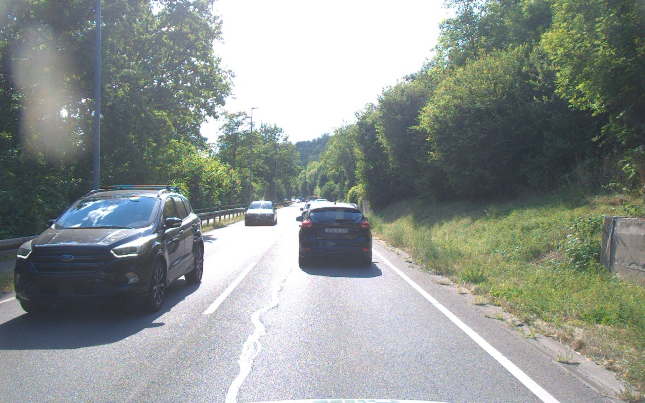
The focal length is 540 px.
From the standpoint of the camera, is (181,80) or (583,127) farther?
(181,80)

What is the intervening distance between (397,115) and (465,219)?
11.7 metres

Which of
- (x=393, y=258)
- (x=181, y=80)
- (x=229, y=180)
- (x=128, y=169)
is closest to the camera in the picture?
(x=393, y=258)

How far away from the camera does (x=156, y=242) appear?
9322mm

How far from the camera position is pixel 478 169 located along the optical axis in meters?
21.5

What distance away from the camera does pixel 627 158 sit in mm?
12976

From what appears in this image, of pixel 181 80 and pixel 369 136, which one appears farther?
pixel 369 136

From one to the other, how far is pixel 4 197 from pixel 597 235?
15.5 metres

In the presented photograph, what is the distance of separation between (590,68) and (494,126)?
7315 mm

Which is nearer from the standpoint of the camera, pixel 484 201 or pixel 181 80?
pixel 484 201

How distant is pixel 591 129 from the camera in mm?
16612

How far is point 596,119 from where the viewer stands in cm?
1640

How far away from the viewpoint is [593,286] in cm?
820

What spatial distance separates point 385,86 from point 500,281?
77.4ft

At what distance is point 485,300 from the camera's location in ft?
28.0

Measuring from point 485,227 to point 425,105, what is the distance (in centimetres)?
1375

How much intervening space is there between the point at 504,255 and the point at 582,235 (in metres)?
2.32

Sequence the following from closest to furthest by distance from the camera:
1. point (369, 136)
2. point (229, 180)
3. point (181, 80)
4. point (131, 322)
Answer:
point (131, 322), point (181, 80), point (369, 136), point (229, 180)

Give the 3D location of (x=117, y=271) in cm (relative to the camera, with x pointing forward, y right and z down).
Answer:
(930, -360, 119)

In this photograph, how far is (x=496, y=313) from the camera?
24.8 feet

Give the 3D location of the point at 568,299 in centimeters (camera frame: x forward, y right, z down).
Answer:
(773, 344, 138)

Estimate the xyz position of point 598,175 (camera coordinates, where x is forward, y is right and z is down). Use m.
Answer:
(15.44, 7.71, -0.63)

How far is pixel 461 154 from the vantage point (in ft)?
76.3
